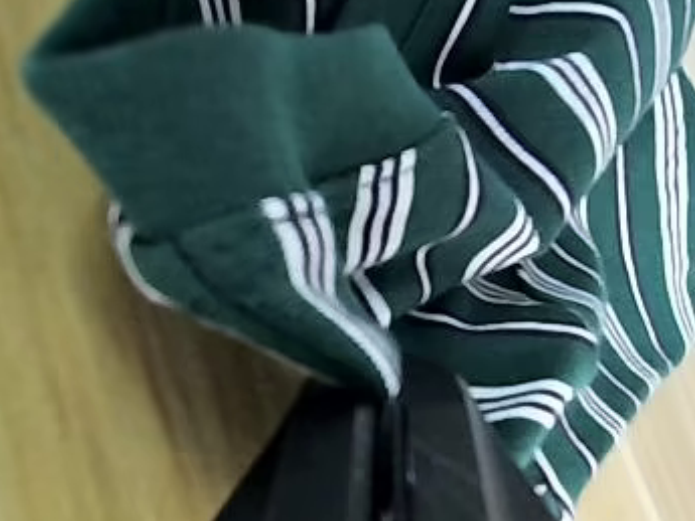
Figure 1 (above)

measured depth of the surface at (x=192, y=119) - 0.07 m
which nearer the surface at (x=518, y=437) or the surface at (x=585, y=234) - The surface at (x=518, y=437)
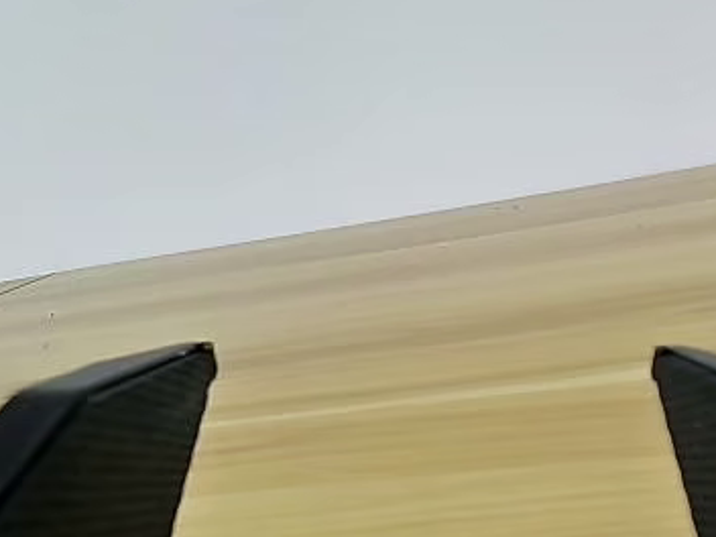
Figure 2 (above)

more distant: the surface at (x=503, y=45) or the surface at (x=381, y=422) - The surface at (x=503, y=45)
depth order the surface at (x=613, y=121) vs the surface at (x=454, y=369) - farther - The surface at (x=613, y=121)
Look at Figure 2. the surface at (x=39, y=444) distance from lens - 0.06 m
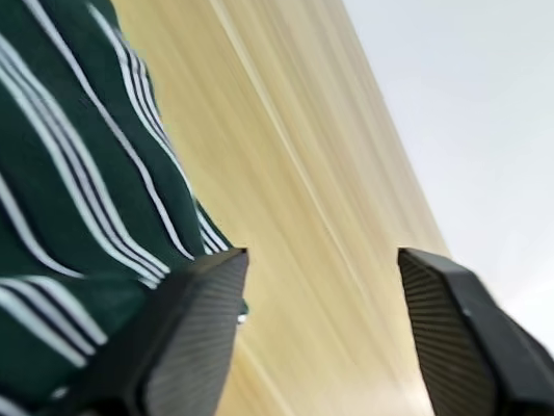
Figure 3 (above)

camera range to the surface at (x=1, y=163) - 0.11 m
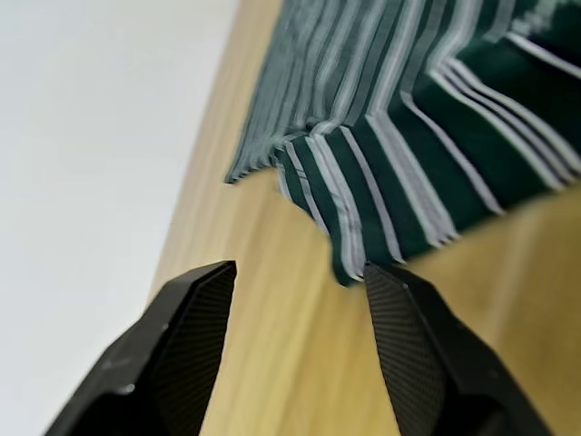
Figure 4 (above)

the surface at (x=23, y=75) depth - 0.52 m
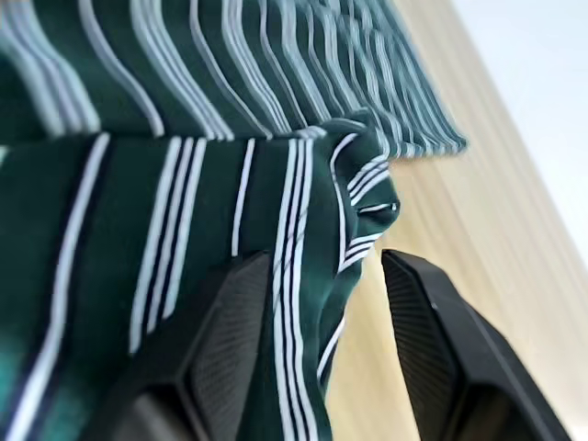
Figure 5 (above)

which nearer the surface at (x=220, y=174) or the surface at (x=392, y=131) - The surface at (x=220, y=174)
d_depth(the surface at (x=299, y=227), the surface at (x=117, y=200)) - 0.03 m
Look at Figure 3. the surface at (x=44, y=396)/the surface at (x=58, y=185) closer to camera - The surface at (x=44, y=396)
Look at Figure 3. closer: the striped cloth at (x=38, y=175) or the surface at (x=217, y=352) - The surface at (x=217, y=352)
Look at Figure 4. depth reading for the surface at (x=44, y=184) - 0.57 m
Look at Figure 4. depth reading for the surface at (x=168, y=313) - 0.06 m
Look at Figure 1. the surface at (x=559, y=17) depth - 0.13 m
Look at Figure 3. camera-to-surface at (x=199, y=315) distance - 0.07 m
